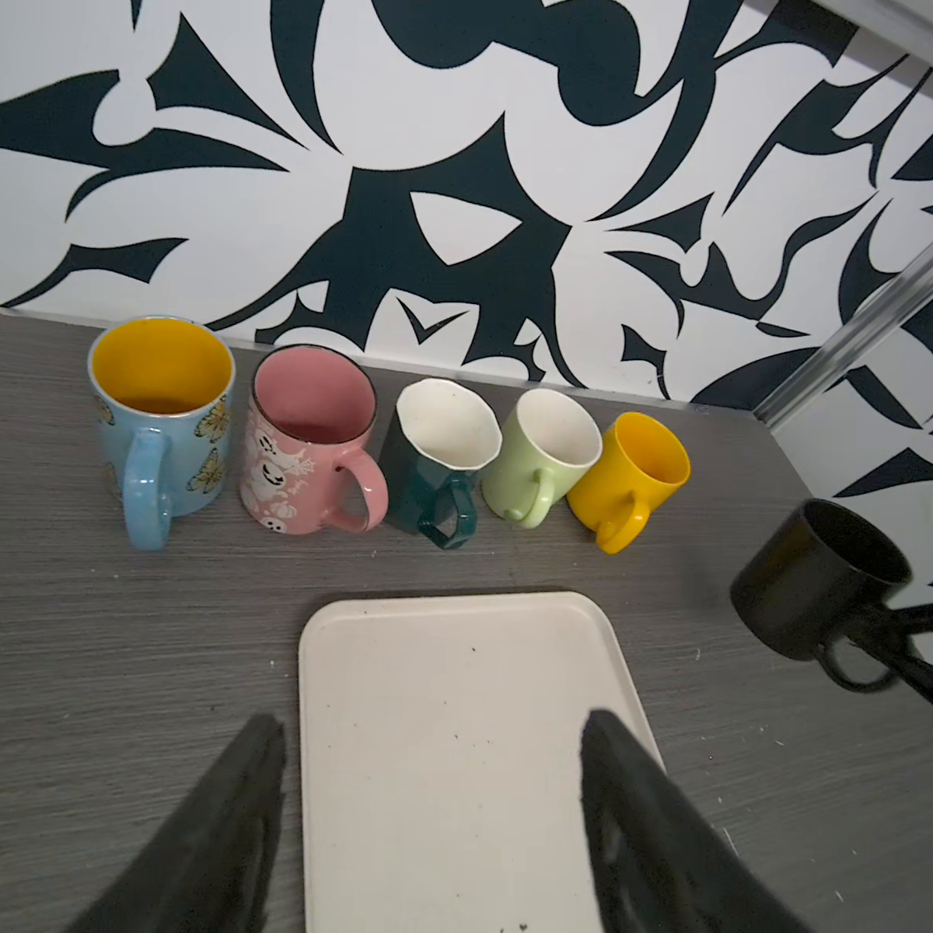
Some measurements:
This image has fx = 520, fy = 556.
(1) Should the camera pan right to bring the handle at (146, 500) to the centre of the shot?
Solution: no
(2) Suppose a person claims the handle is farther from the lens than the yellow mug at (638, 474). Is that person right or wrong?
Solution: wrong
(3) If the pale green mug at (525, 477) were perfectly sharp in this shot, would any blur on the handle come from it being in front of the focus or behind the focus?
Solution: in front of the focus
(4) If the wrist camera rolled 180 degrees about its lens axis, on which side of the handle would the pale green mug at (525, 477) appear, right or left?
Solution: left
(5) Would cropping away the right half of the photo leave the yellow mug at (638, 474) in it?
Solution: no
(6) Suppose a robot must pull the yellow mug at (638, 474), not push it, so it lines up with the image centre. Which side of the yellow mug at (638, 474) should the gripper hold, right or left?
Solution: left
